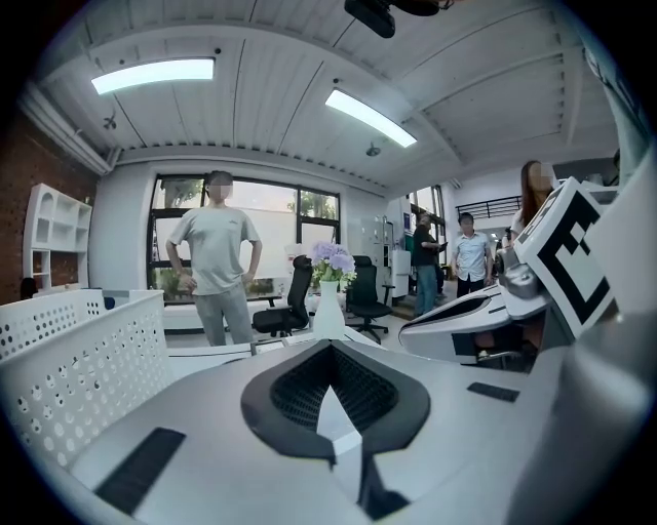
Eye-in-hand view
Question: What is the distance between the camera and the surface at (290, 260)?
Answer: 2.24 meters

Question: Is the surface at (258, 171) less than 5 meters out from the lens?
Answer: yes

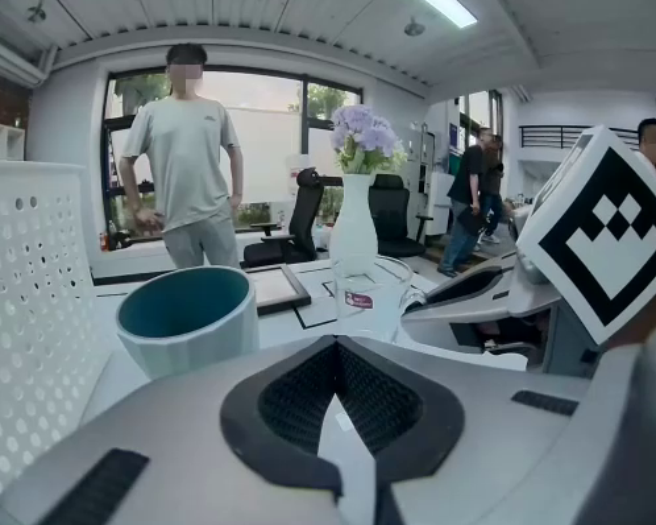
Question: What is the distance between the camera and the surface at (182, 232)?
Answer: 0.87 meters

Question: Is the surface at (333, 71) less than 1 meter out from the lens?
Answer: no

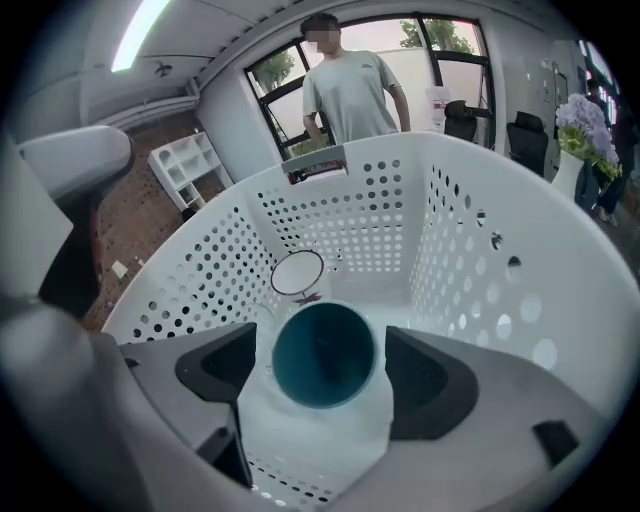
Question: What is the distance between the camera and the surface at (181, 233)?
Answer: 0.13 meters

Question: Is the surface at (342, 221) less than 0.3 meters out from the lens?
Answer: yes

